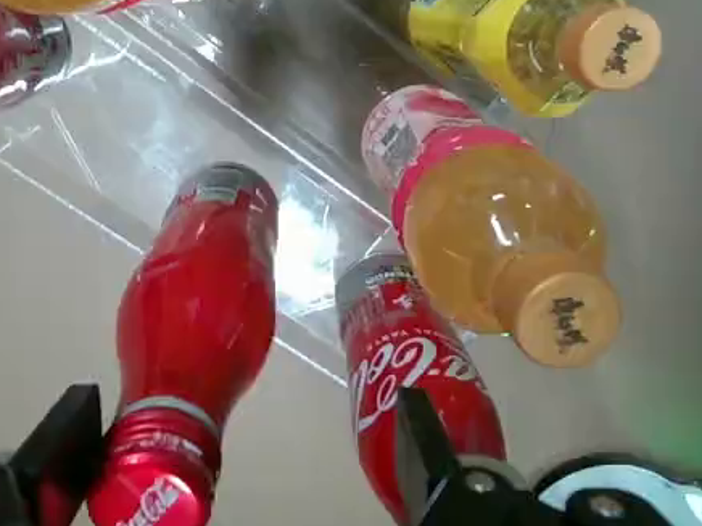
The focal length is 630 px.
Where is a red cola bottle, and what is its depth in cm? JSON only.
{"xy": [197, 303], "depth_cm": 17.8}
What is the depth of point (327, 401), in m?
0.524
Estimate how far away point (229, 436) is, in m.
0.538
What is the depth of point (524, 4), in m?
0.253
